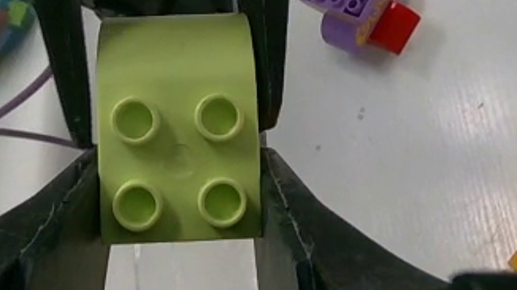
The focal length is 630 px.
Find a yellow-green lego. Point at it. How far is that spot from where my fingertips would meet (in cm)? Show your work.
Where the fingertips would meet: at (185, 157), depth: about 14.9 cm
Yellow-green lego: at (175, 76), depth: about 12.5 cm
Forward = object depth - fingertip depth = 12.5 - 14.9 = -2.4 cm
Right of the fingertips: about -0.1 cm
Down from the fingertips: about -1.9 cm
Total distance = sqrt(forward^2 + right^2 + down^2) = sqrt((-2.4)^2 + (-0.1)^2 + (-1.9)^2) = 3.1 cm
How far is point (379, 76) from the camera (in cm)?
44.6
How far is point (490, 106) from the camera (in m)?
0.38
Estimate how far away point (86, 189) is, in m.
0.11
